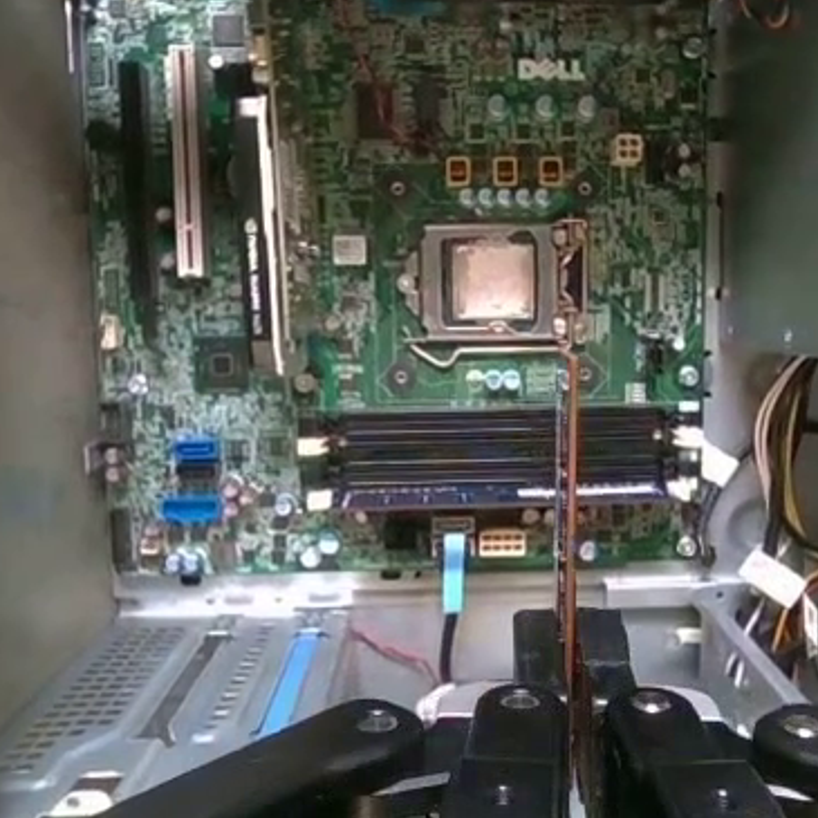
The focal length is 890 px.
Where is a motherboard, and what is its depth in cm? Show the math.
Location: (388, 218)
Edge pixels: (94, 247), (701, 238)
Span in pixels = sqrt((701 - 94)^2 + (247 - 238)^2) = 607 px
Real span ≈ 24.3 cm
Depth = focal length * real span / span in pixels = 890 * 24.3 / 607 = 35.6 cm
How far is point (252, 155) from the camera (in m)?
0.284
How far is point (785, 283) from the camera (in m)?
0.304
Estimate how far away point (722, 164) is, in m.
0.368
